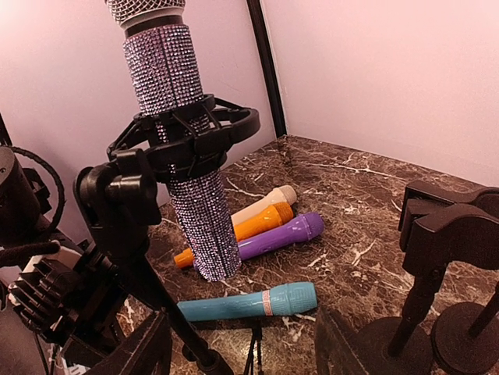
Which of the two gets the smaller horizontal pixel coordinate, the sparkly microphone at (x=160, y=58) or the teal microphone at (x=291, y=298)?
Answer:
The sparkly microphone
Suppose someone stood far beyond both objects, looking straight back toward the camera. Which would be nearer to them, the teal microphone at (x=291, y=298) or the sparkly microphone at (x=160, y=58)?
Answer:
The teal microphone
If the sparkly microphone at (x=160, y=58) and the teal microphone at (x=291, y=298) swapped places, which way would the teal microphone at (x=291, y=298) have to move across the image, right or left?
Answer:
Left
